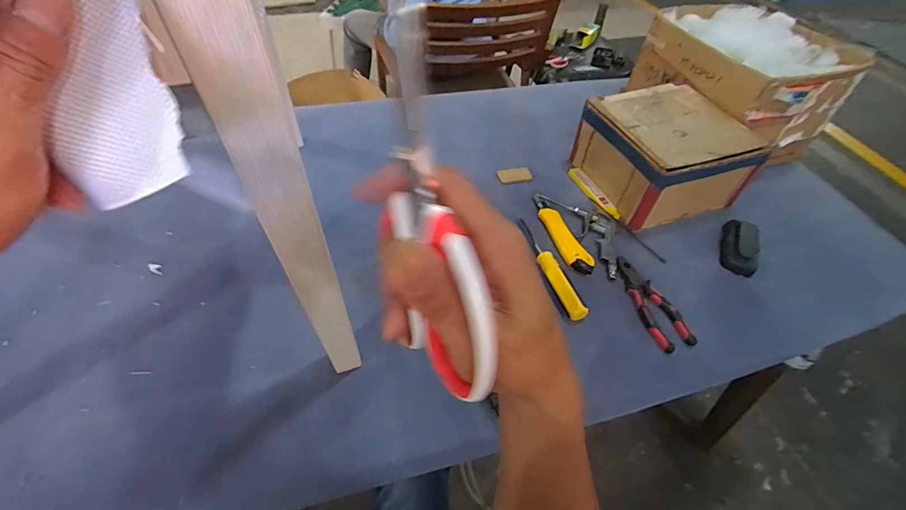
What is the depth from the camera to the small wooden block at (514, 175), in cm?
76.8
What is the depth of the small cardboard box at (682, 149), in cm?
73.4
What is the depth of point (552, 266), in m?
0.607
